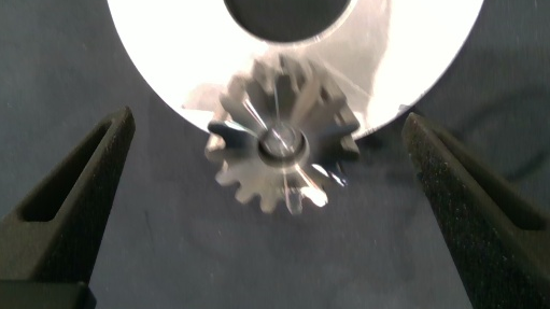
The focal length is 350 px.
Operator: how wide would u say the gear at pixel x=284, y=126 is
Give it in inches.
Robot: 1.5 in.
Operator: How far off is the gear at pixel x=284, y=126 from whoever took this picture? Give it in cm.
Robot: 10.4 cm.
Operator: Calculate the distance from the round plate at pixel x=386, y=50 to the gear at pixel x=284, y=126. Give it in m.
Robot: 0.061 m.
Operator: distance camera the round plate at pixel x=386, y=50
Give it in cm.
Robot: 13.4 cm.
